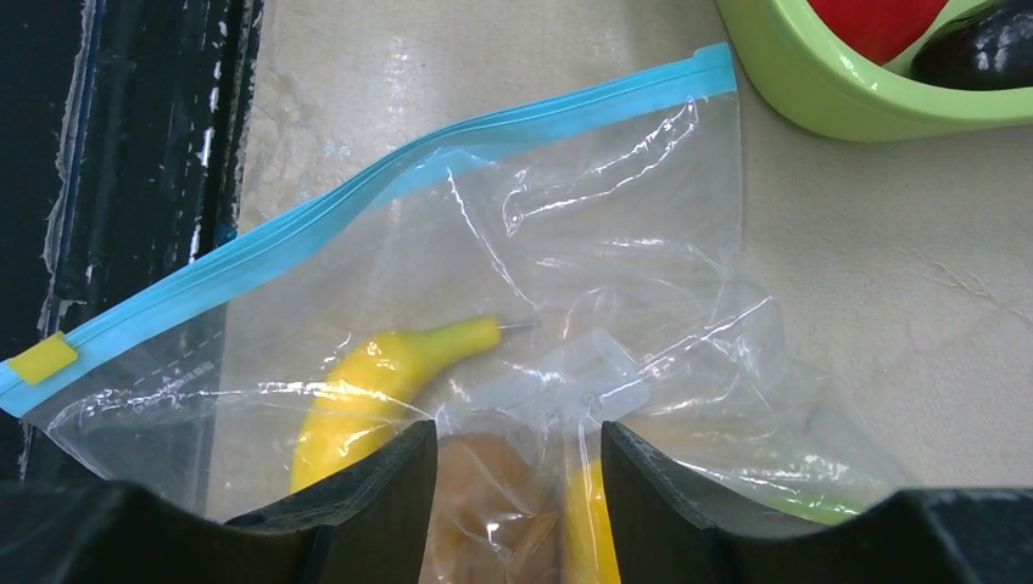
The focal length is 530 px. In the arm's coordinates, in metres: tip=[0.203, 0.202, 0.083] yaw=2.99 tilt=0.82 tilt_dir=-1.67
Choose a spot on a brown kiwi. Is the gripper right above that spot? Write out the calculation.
Brown kiwi: pixel (500, 499)
Going straight down, the gripper lands at: (528, 399)
Error right in the image ≈ -0.009 m
Error up in the image ≈ -0.033 m
Image right, in the arm's axes = (cos(yaw), sin(yaw)) = (cos(2.99), sin(2.99)) = (-0.989, 0.151)
Image up, in the arm's axes = (-sin(yaw), cos(yaw)) = (-0.151, -0.989)
Move = error right * image right + error up * image up = -0.009 * (-0.989, 0.151) + (-0.033) * (-0.151, -0.989) = (0.014, 0.031) m
Target = tip + move = (0.203, 0.202) + (0.014, 0.031) = (0.217, 0.233) m
Length of the move = sqrt(0.014^2 + 0.031^2) = 0.034 m
Lined up (within 0.02 m)? 0.034 >= 0.02, so no
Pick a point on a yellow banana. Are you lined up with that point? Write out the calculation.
Yellow banana: pixel (379, 378)
Going straight down, the gripper lands at: (528, 399)
Error right in the image ≈ -0.058 m
Error up in the image ≈ 0.009 m
Image right, in the arm's axes = (cos(yaw), sin(yaw)) = (cos(2.99), sin(2.99)) = (-0.989, 0.151)
Image up, in the arm's axes = (-sin(yaw), cos(yaw)) = (-0.151, -0.989)
Move = error right * image right + error up * image up = -0.058 * (-0.989, 0.151) + 0.009 * (-0.151, -0.989) = (0.056, -0.018) m
Target = tip + move = (0.203, 0.202) + (0.056, -0.018) = (0.259, 0.184) m
Length of the move = sqrt(0.056^2 + (-0.018)^2) = 0.059 m
Lined up (within 0.02 m)? 0.059 >= 0.02, so no
